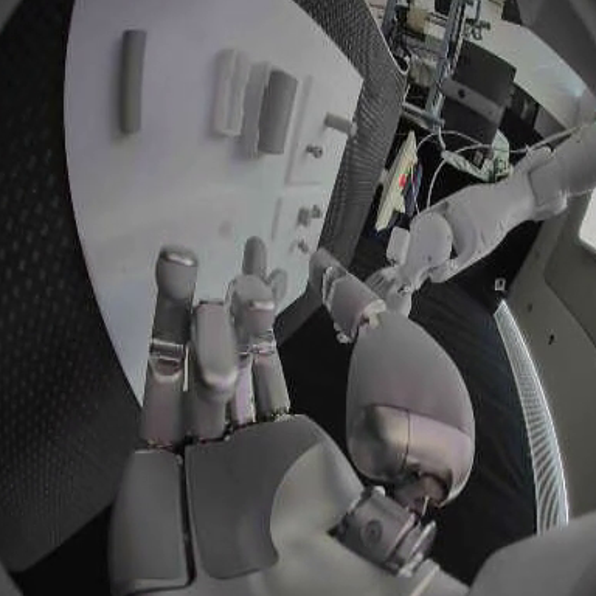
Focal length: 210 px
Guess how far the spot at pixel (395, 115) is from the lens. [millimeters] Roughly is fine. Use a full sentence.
Seen from the camera, the spot at pixel (395, 115) lies at a depth of 481 mm.
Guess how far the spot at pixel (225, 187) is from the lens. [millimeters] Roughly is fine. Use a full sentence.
Seen from the camera, the spot at pixel (225, 187) lies at a depth of 181 mm.
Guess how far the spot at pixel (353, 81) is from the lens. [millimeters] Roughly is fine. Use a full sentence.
Seen from the camera, the spot at pixel (353, 81) lies at a depth of 258 mm.
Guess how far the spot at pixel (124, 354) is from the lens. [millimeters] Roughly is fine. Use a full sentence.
Seen from the camera, the spot at pixel (124, 354) lies at a depth of 154 mm.
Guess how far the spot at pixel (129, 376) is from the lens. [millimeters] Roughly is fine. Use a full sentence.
Seen from the camera, the spot at pixel (129, 376) lies at a depth of 168 mm.
